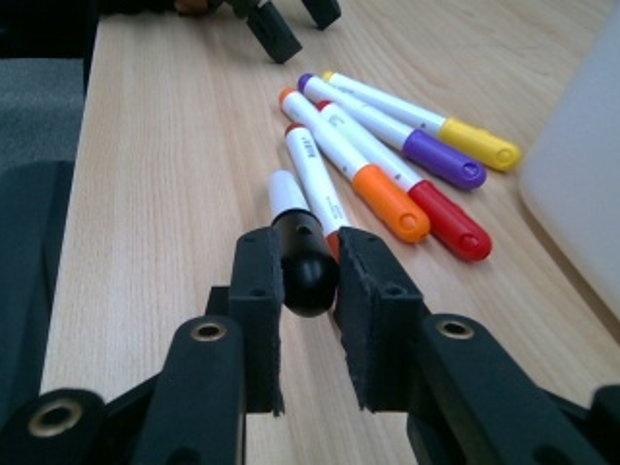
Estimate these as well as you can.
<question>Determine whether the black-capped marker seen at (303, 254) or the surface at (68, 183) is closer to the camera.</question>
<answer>The black-capped marker seen at (303, 254) is nearer.</answer>
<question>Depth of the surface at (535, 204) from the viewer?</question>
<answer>Approximately 22.3 cm.</answer>
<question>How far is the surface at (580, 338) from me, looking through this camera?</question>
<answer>It's about 18.8 cm away.</answer>
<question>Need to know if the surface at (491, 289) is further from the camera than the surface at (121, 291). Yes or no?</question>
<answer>Yes.</answer>
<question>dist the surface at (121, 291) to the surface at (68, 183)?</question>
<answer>17.7 cm or so.</answer>
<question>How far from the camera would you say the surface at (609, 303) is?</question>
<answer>The surface at (609, 303) sits about 18.8 cm away.</answer>
